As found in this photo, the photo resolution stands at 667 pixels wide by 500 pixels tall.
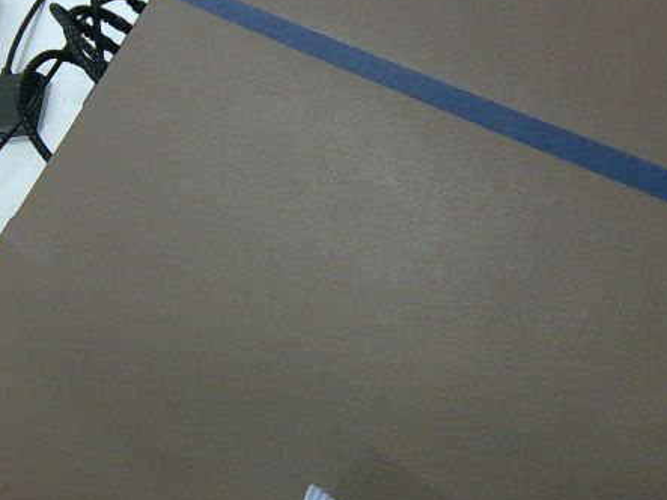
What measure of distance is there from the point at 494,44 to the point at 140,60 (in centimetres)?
16.4

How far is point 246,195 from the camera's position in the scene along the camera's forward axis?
0.28 m

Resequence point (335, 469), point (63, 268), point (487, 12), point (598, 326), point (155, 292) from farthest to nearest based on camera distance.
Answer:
point (63, 268)
point (155, 292)
point (487, 12)
point (335, 469)
point (598, 326)

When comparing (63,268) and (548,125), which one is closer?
(548,125)

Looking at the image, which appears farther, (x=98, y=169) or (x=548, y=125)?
(x=98, y=169)

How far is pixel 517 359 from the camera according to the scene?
21.7cm

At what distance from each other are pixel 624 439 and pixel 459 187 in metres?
0.10

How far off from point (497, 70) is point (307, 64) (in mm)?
79

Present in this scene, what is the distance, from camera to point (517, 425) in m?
0.21

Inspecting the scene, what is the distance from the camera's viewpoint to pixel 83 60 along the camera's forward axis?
0.38m

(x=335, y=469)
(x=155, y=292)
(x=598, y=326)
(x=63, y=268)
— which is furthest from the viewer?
(x=63, y=268)

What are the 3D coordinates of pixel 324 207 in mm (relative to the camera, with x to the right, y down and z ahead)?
(-3, -16, 263)

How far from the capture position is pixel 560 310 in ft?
0.71

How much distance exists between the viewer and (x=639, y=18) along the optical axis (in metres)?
0.23

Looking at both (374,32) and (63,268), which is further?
(63,268)

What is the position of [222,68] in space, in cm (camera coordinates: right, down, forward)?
(-4.8, -7.8, 30.4)

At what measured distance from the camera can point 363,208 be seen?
25.6 cm

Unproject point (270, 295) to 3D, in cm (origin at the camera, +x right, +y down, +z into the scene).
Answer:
(-2.3, 1.7, 26.1)

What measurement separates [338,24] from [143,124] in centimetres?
9.7

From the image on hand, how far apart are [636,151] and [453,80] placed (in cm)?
7.1

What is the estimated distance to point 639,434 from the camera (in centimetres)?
19.7

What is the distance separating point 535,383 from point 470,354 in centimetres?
2.2

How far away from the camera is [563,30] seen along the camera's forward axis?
0.24m
